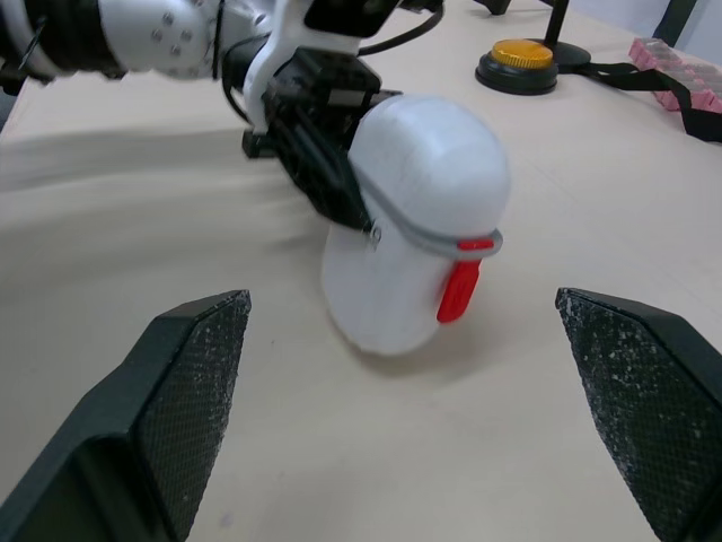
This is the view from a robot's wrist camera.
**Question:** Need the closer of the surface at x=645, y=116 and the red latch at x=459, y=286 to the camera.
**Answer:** The red latch at x=459, y=286, I think.

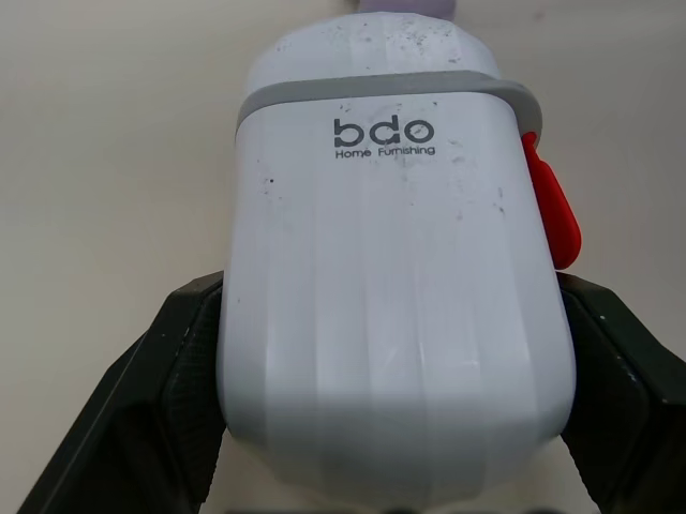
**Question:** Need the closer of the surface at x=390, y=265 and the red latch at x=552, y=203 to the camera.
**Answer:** The surface at x=390, y=265, I think.

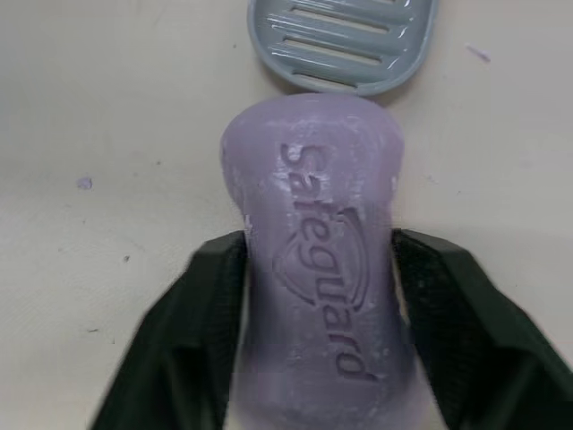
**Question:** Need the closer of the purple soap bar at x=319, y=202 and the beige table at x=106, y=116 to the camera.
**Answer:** The purple soap bar, I think.

